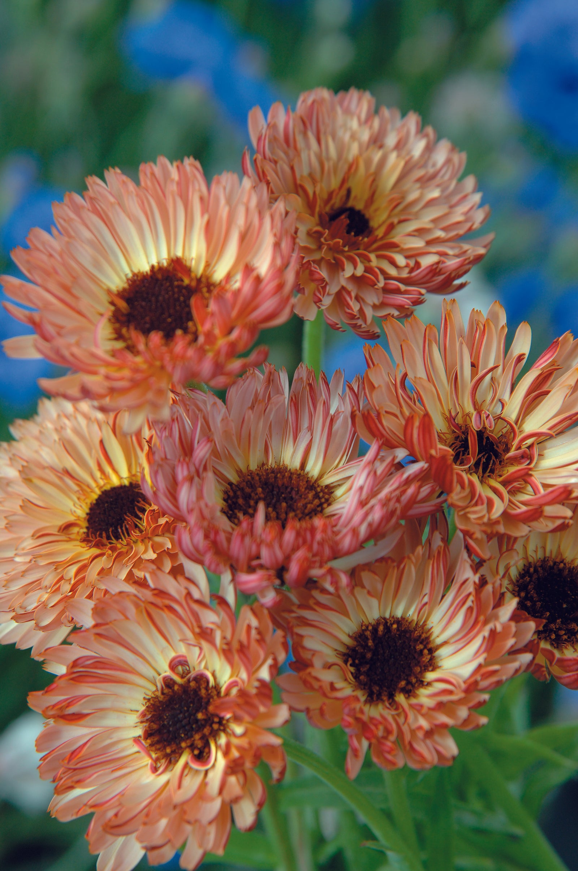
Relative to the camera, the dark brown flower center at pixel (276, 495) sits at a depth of 24 cm.
